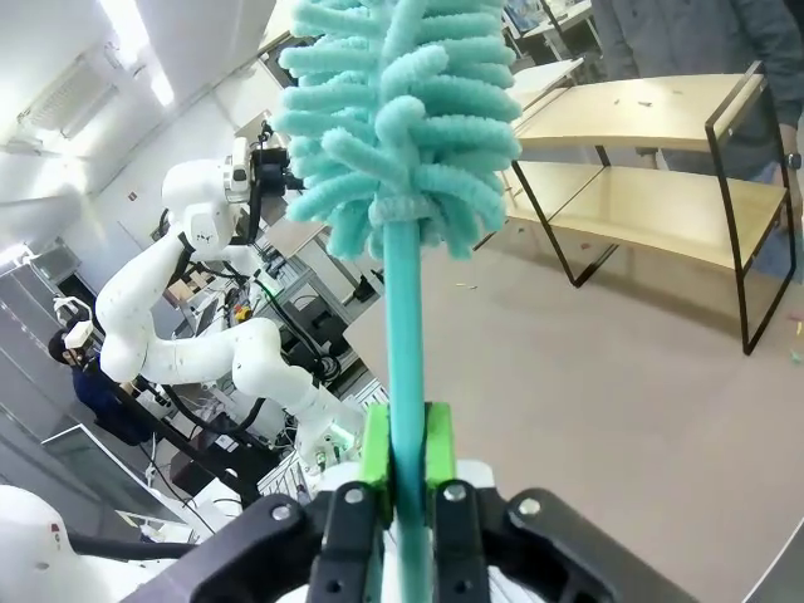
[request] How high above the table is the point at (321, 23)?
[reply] ~58.6 centimetres
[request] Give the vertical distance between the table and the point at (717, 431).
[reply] ~0.0 centimetres
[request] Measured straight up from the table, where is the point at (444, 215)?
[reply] ~52.4 centimetres
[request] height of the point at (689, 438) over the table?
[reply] ~0.0 centimetres
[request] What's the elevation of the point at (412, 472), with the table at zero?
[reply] ~48.0 centimetres
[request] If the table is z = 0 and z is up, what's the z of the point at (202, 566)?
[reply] ~52.3 centimetres
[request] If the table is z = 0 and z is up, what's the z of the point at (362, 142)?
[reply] ~55.4 centimetres
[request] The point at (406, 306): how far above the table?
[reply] ~51.4 centimetres
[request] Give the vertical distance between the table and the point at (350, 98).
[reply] ~56.4 centimetres
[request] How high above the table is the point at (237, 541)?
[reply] ~51.8 centimetres
